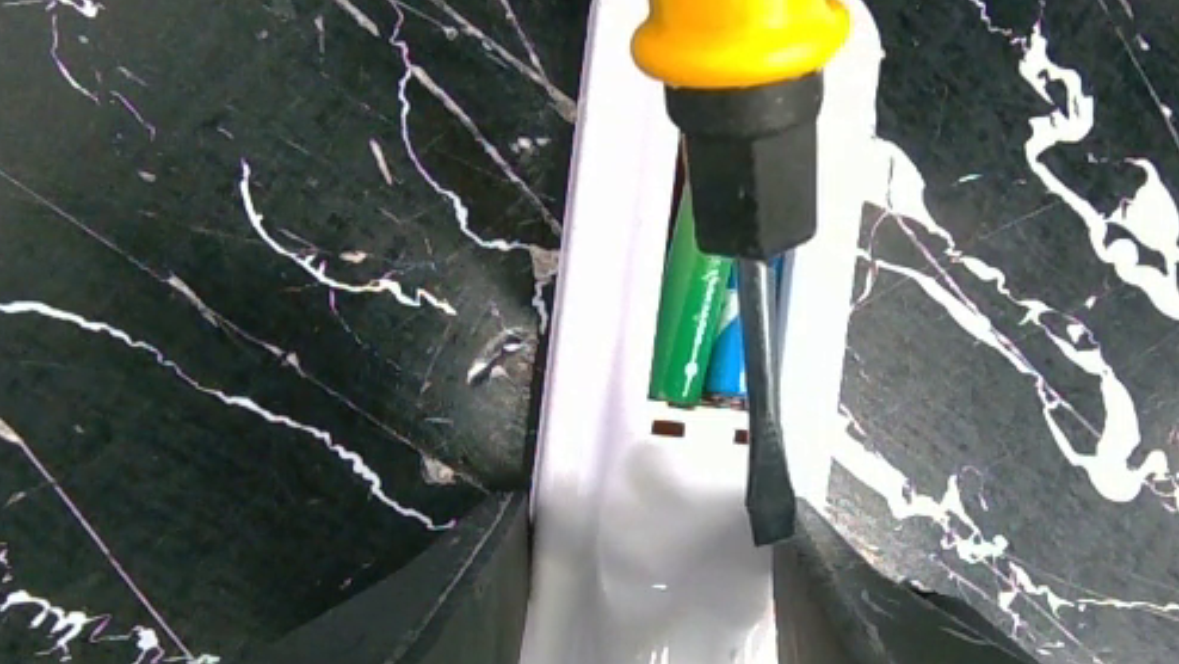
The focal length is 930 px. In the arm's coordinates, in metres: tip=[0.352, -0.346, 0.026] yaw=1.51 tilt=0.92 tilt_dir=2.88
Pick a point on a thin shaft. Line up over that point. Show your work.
Thin shaft: at (767, 500)
Where the gripper would land: (645, 521)
Gap right in the image ≈ 0.014 m
Gap up in the image ≈ 0.005 m
Image right, in the arm's axes = (cos(yaw), sin(yaw)) = (cos(1.51), sin(1.51)) = (0.061, 0.998)
Image up, in the arm's axes = (-sin(yaw), cos(yaw)) = (-0.998, 0.061)
Move = gap right · image right + gap up · image up = 0.014 · (0.061, 0.998) + 0.005 · (-0.998, 0.061) = (-0.004, 0.014) m
Target = tip + move = (0.352, -0.346) + (-0.004, 0.014) = (0.348, -0.332) m
Distance to move = √((-0.004)² + 0.014²) = 0.015 m
Lined up before moving (within 0.02 m)? 0.015 < 0.02, so yes
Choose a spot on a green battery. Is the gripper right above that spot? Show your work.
Green battery: at (693, 294)
Where the gripper would land: (645, 521)
Gap right in the image ≈ 0.006 m
Gap up in the image ≈ 0.036 m
Image right, in the arm's axes = (cos(yaw), sin(yaw)) = (cos(1.51), sin(1.51)) = (0.061, 0.998)
Image up, in the arm's axes = (-sin(yaw), cos(yaw)) = (-0.998, 0.061)
Move = gap right · image right + gap up · image up = 0.006 · (0.061, 0.998) + 0.036 · (-0.998, 0.061) = (-0.036, 0.008) m
Target = tip + move = (0.352, -0.346) + (-0.036, 0.008) = (0.316, -0.338) m
Distance to move = √((-0.036)² + 0.008²) = 0.037 m
Lined up (within 0.02 m)? 0.037 ≥ 0.02, so no
